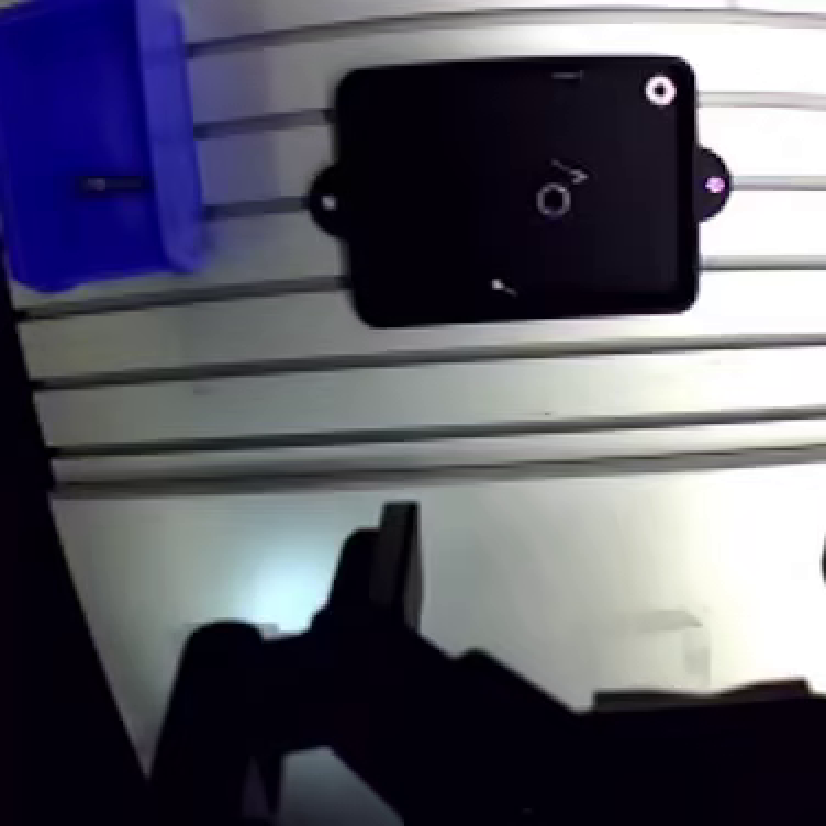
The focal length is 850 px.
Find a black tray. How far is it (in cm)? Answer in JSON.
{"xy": [429, 218], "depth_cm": 47.3}
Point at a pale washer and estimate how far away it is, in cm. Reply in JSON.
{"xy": [660, 91], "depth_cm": 44.6}
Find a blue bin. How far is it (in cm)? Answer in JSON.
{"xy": [58, 91], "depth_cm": 44.1}
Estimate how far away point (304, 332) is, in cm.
50.7
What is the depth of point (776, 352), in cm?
50.9
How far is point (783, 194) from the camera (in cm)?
47.1
